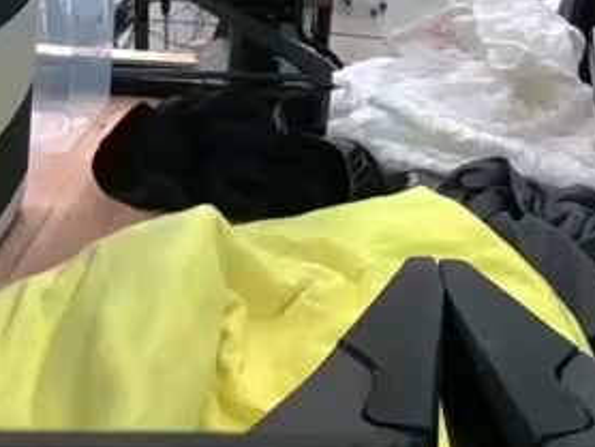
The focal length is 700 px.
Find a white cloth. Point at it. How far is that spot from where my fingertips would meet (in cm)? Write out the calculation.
Where the fingertips would meet: pixel (440, 305), depth ≈ 11.0 cm
White cloth: pixel (471, 95), depth ≈ 61.4 cm
Ahead = object depth - fingertip depth = 61.4 - 11.0 = 50.4 cm
Right of the fingertips ≈ 7.5 cm
Down from the fingertips ≈ -9.8 cm
Distance = √(ahead² + right² + down²) = √(50.4² + 7.5² + (-9.8)²) = 51.9 cm
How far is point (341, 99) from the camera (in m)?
0.611
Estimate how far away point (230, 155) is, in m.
0.528
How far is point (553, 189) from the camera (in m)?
0.511
